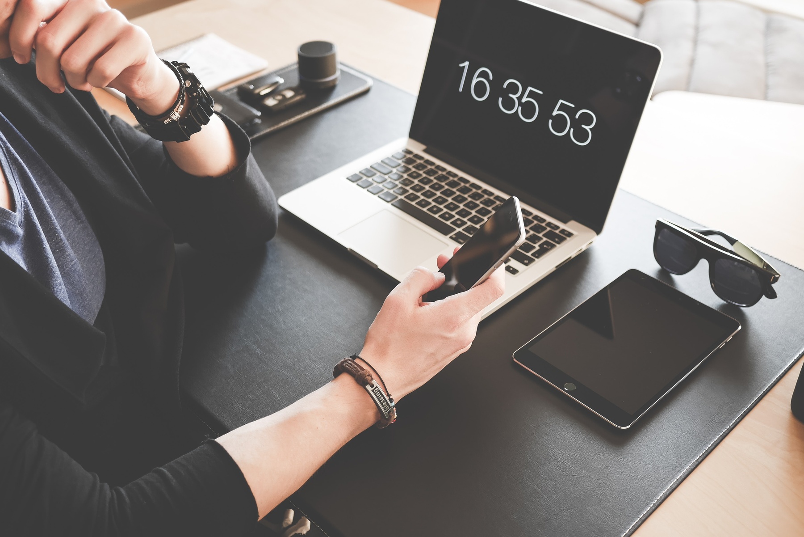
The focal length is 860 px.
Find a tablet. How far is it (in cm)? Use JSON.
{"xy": [626, 347], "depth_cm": 77.6}
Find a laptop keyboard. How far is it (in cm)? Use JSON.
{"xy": [451, 202], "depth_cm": 93.5}
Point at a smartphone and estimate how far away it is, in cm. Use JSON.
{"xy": [482, 251], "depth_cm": 75.5}
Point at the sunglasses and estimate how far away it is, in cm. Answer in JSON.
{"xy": [723, 261], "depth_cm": 80.7}
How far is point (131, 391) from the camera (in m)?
0.835
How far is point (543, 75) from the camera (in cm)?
90.0
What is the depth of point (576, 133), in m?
0.880
